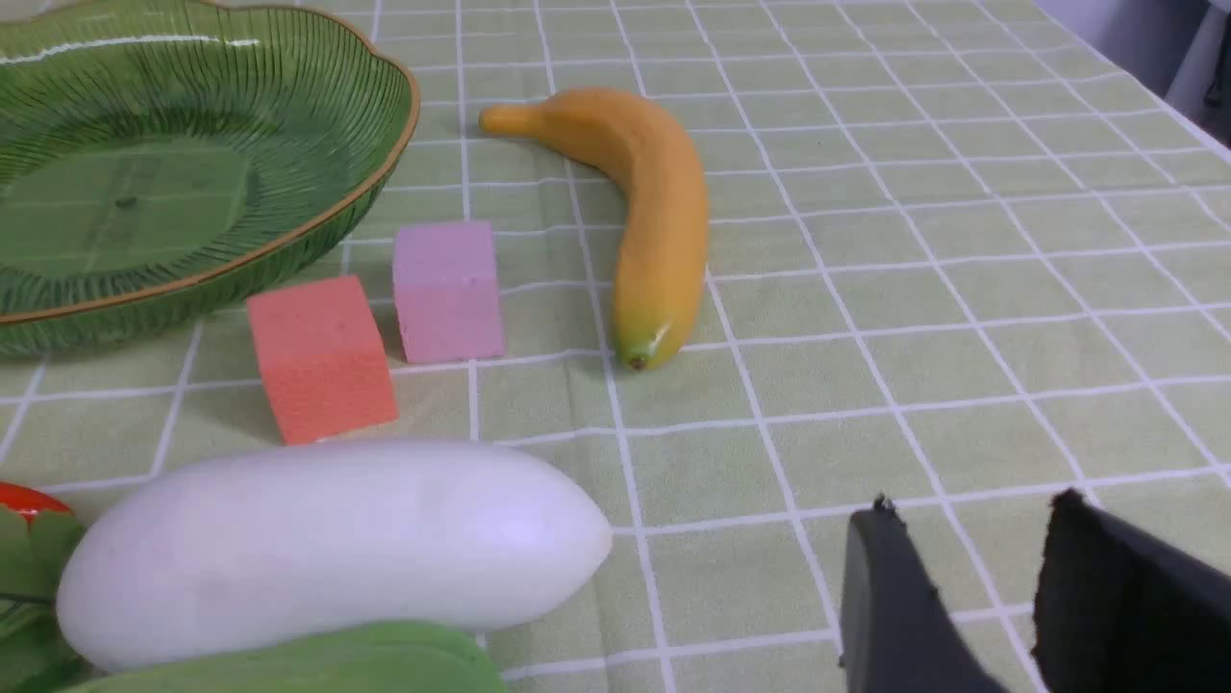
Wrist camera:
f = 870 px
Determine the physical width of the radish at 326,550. Roughly 1.8 in
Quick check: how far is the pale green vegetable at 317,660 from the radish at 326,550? Roughly 1.0 in
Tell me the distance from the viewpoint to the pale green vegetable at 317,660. Roughly 7.7 in
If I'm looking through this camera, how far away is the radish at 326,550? Roughly 7.7 in
